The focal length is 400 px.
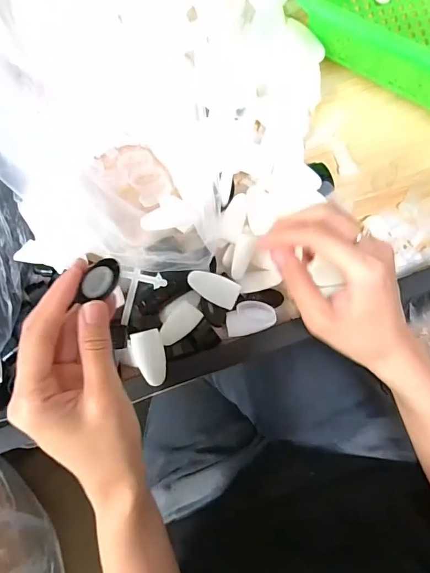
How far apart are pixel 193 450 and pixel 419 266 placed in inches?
11.85

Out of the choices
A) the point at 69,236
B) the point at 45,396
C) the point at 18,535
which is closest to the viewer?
the point at 45,396

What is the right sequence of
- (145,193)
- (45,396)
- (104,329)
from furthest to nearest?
1. (145,193)
2. (104,329)
3. (45,396)

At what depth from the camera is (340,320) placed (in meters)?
0.262

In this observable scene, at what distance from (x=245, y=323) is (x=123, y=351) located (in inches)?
4.34

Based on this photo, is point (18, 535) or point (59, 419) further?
point (18, 535)

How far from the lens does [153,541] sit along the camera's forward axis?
0.936 ft

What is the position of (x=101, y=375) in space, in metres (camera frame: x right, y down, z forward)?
(-0.066, 0.052, 0.233)

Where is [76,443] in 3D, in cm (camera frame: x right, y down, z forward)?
(-8.0, 9.1, 23.1)

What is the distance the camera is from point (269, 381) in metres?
0.421

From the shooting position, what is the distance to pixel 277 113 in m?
0.382

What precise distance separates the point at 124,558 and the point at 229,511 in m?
0.191

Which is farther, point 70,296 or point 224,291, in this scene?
point 224,291

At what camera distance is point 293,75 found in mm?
377

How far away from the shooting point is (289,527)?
42.8 cm

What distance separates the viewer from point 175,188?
0.376 metres

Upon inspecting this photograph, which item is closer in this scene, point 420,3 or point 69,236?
point 69,236

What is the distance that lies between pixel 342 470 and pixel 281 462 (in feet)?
0.228

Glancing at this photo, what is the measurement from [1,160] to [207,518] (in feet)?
1.292

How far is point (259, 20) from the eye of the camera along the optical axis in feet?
1.165

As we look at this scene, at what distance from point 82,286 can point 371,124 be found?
1.031 feet

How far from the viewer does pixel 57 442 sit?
0.750ft

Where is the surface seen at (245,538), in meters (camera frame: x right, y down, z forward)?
(0.032, 0.265, 0.421)
